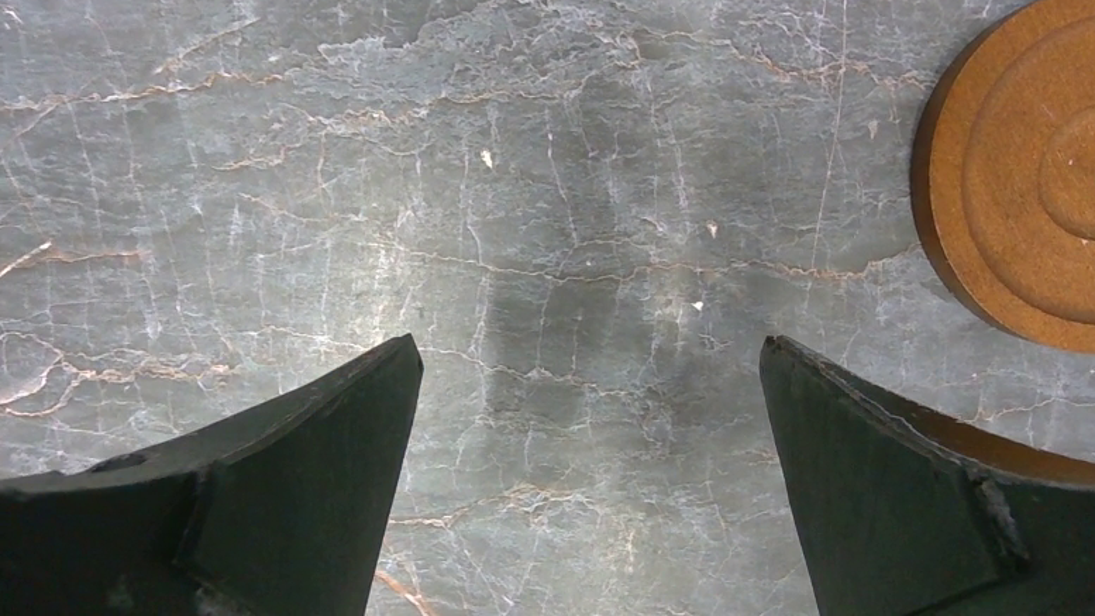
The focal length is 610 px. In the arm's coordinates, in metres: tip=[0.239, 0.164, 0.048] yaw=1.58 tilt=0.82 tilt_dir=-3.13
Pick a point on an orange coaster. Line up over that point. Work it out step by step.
Orange coaster: at (1056, 130)
Going straight down, the gripper lands at: (589, 324)
Error right in the picture: about 0.139 m
Error up in the picture: about 0.059 m
Picture right, in the arm's axes = (cos(yaw), sin(yaw)) = (cos(1.58), sin(1.58)) = (-0.009, 1.000)
Picture up, in the arm's axes = (-sin(yaw), cos(yaw)) = (-1.000, -0.009)
Move = error right * picture right + error up * picture up = 0.139 * (-0.009, 1.000) + 0.059 * (-1.000, -0.009) = (-0.060, 0.138) m
Target = tip + move = (0.239, 0.164) + (-0.060, 0.138) = (0.179, 0.302) m
Distance to move = sqrt((-0.060)^2 + 0.138^2) = 0.150 m
Already lined up (within 0.02 m)? 0.150 >= 0.02, so no
